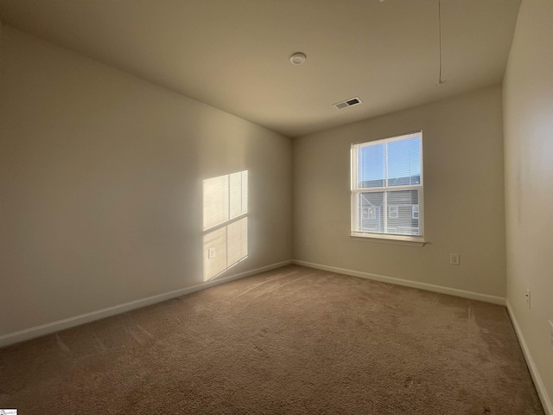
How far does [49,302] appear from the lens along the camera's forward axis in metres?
1.94

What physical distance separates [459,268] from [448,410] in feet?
6.74

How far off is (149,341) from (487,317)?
2975mm

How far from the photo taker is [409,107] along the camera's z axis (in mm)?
3107

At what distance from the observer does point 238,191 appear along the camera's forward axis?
3.50 m

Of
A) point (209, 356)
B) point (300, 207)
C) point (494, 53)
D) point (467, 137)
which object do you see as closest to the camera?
point (209, 356)

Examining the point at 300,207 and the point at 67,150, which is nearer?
the point at 67,150

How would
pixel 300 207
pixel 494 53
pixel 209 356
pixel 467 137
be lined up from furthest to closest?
pixel 300 207
pixel 467 137
pixel 494 53
pixel 209 356

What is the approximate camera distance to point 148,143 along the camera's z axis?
8.34 ft

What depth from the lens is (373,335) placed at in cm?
189

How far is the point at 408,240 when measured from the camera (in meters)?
3.10

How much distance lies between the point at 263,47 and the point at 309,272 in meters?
3.08

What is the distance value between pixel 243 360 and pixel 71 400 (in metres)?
0.93

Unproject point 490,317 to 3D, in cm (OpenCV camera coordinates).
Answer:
(199, 102, 219)

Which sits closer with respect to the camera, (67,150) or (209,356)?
(209,356)

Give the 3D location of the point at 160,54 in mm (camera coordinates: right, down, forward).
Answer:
(-1041, -1367, 2105)

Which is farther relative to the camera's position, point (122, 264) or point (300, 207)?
point (300, 207)

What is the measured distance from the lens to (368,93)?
275 centimetres

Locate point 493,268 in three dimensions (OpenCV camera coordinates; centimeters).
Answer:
(237, 66, 256)

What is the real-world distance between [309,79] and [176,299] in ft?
9.30

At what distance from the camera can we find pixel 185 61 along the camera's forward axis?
220 centimetres

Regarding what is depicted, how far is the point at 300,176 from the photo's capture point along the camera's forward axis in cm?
435

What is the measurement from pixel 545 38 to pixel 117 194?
321cm
